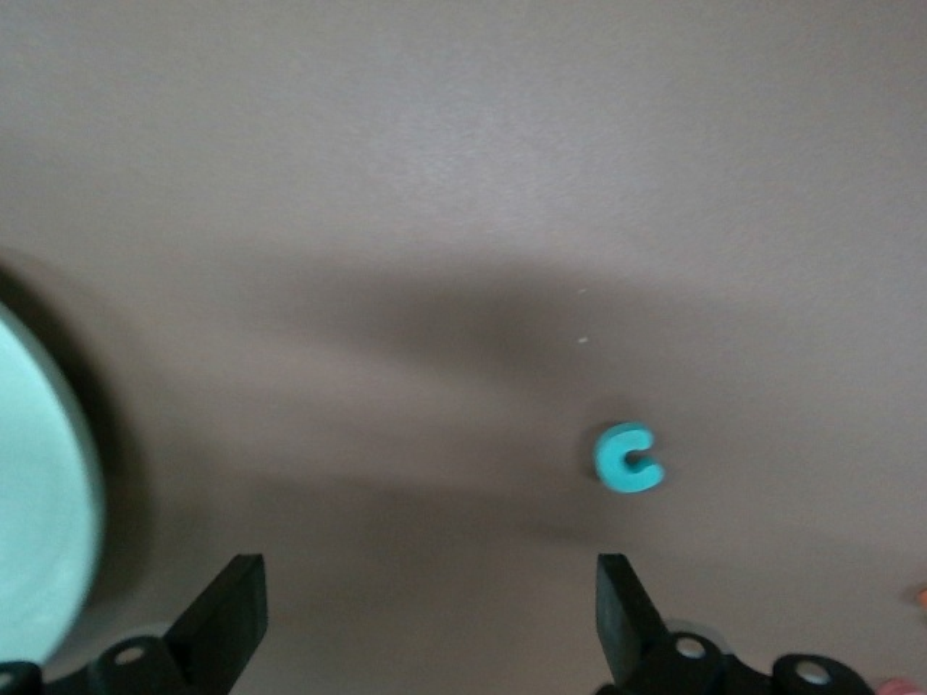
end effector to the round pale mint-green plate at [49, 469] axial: 2.1 inches
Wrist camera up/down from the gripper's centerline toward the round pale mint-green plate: up
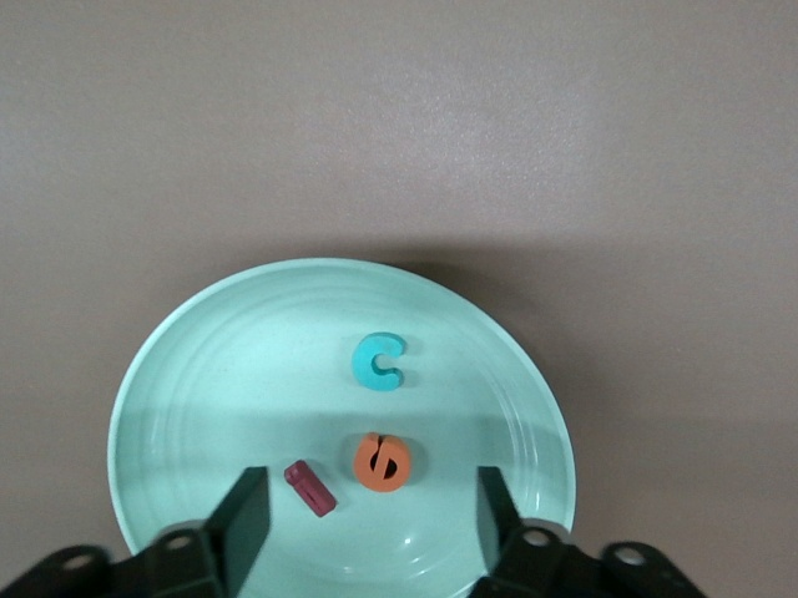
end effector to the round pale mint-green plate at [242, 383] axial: 2.1 inches
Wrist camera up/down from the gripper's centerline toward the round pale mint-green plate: up
